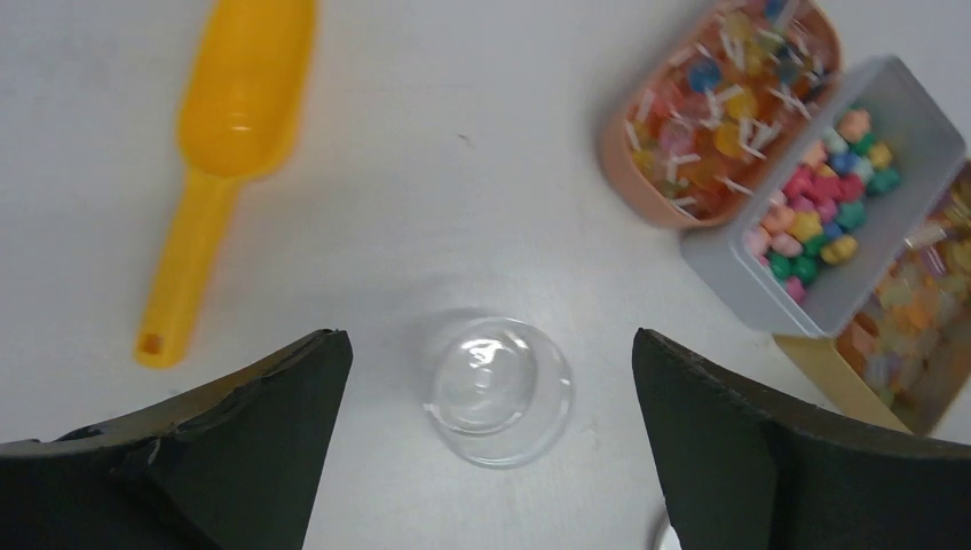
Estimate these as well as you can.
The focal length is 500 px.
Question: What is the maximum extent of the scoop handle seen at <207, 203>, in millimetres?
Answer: About 109 millimetres

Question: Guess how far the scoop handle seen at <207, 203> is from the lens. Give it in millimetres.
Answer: About 259 millimetres

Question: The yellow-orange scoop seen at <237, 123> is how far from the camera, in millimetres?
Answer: About 271 millimetres

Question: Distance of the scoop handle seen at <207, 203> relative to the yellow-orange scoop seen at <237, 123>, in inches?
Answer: About 1.9 inches

